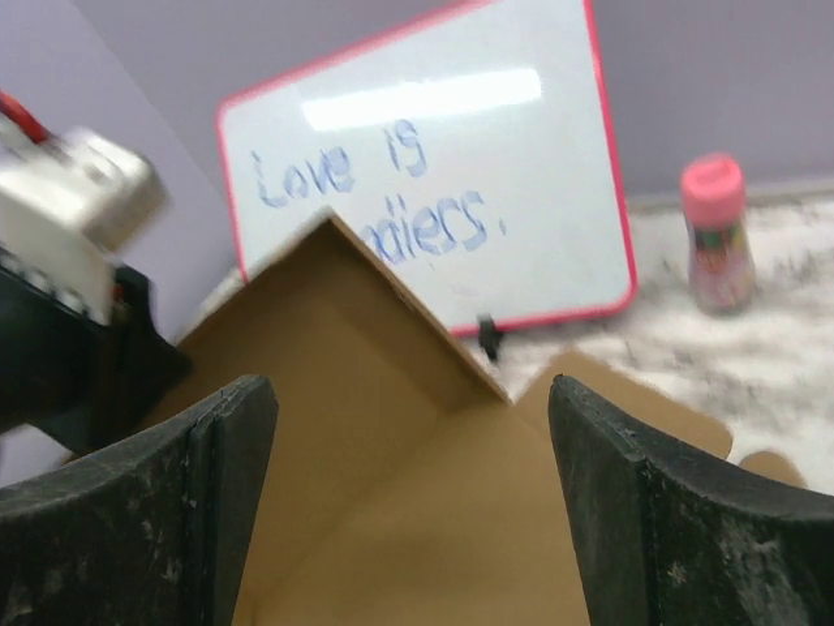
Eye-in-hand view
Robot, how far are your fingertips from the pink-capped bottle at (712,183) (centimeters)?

approx. 34.3 centimeters

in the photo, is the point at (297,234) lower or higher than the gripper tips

higher

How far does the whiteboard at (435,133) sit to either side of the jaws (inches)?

right by 0.5 inches

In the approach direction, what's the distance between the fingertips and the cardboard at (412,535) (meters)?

approx. 0.044 meters

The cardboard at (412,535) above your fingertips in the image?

no

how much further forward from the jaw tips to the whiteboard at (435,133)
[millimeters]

approx. 394 millimeters

